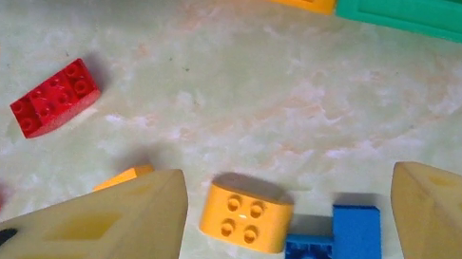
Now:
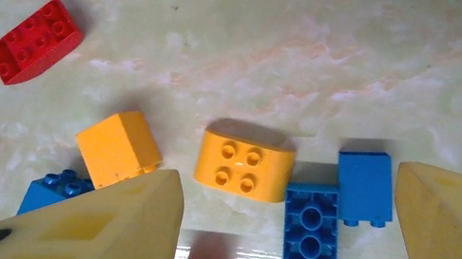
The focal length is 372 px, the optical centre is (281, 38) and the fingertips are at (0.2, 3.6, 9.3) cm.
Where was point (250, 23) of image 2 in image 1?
[253, 84]
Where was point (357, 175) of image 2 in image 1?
[350, 228]
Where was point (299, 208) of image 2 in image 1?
[297, 258]
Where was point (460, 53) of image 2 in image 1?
[439, 116]
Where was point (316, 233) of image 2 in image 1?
out of view
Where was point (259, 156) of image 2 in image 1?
[261, 208]
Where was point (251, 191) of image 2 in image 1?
[253, 242]
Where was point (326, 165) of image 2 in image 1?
[321, 218]
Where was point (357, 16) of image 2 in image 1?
[349, 81]
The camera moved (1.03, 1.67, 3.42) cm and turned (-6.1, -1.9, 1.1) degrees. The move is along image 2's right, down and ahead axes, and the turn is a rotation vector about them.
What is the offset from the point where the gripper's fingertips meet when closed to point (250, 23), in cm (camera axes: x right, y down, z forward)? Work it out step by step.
In image 1: (253, 84)
Lens distortion: small
Without the rotation = (253, 84) rotated by (6.1, 1.9, -1.1) degrees = (266, 45)
Disparity in y = 45 − 23 = 22 px
Pixels from centre = 45 − 38 = 7 px
Depth = (focal length × move down − pixels from centre × move ahead) ÷ disparity = (372 × 1.67 − 7 × 3.42) ÷ 22 = (621.24 − 23.94) ÷ 22 = 597.3 ÷ 22 = 27.1 cm
Right of the camera = (x − centre x) × depth ÷ focal length = (250 − 281) × 27.1 ÷ 372 = -2.3 cm
Down from the camera = (y − centre y) × depth ÷ focal length = (23 − 38) × 27.1 ÷ 372 = -1.1 cm
Offset = (right, down, depth) − fingertips = (-2.3, -1.1, 27.1) − (0.2, 3.6, 9.3) = (-2.5, -4.7, 17.8) cm
Would closing now pinch that exact spot? no
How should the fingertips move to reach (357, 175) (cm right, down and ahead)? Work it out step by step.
In image 1: (350, 228)
Lens distortion: small
Without the rotation = (350, 228) rotated by (6.1, 1.9, -1.1) degrees = (362, 180)
Disparity in x = 362 − 357 = 5 px, too small to triangulate
Estimated depth ≈ 22.4 cm
Right of the camera ≈ 4.7 cm
Down from the camera ≈ 8.4 cm
Offset = (right, down, depth) − fingertips = (4.7, 8.4, 22.4) − (0.2, 3.6, 9.3) = (4.5, 4.8, 13.1) cm
Would closing now pinch that exact spot? no
